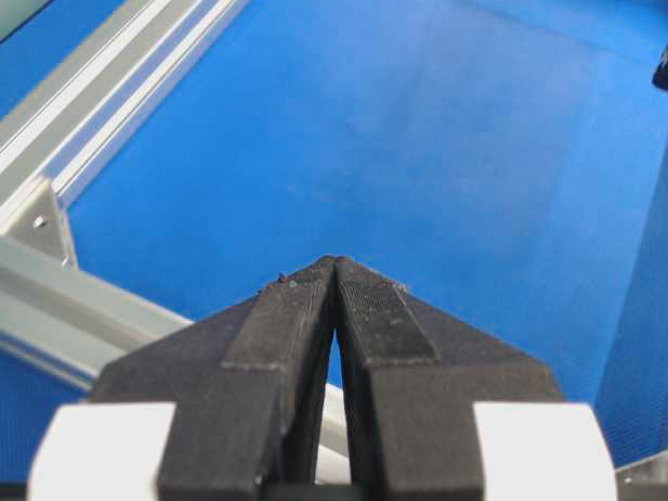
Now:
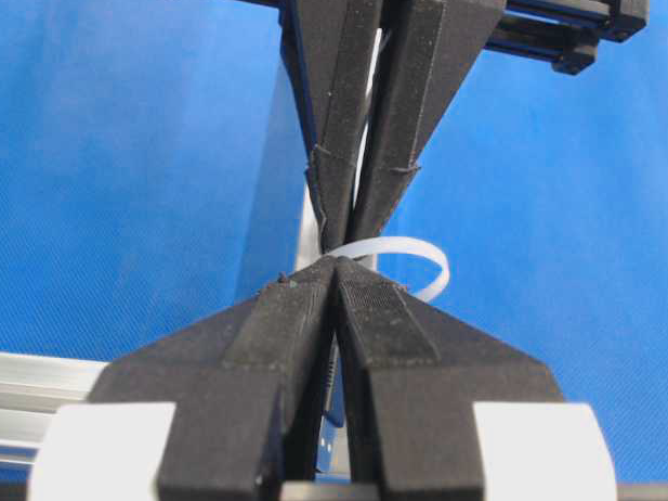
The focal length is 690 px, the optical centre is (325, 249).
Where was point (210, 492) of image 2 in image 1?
on the gripper
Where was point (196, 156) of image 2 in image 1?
[565, 238]
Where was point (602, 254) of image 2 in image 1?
out of view
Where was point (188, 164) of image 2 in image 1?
[556, 244]
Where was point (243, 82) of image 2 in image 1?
[621, 166]
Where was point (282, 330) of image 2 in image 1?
on the gripper
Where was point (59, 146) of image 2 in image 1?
[423, 189]
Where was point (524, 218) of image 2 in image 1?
out of view
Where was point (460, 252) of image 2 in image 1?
out of view
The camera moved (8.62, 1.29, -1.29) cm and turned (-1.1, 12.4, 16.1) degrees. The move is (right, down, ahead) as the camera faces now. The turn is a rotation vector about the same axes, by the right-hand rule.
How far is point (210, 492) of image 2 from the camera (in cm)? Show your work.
Same point in image 1: it moves with the camera, so can't triangulate
Depth ≈ 6.0 cm
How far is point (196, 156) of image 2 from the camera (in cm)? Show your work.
Same point in image 1: (565, 238)
Lens distortion: small
Without the rotation = (565, 238) rotated by (1.1, -12.4, -16.1) degrees = (396, 183)
Shift in x = 396 − 196 = 200 px
Pixels from centre = 396 − 325 = 71 px
Depth = (focal length × move right − pixels from centre × move ahead) ÷ shift = (690 × 8.62 − 71 × (-1.29)) ÷ 200 = (5947.8 − (-91.59)) ÷ 200 = 6039.39 ÷ 200 = 30.2 cm
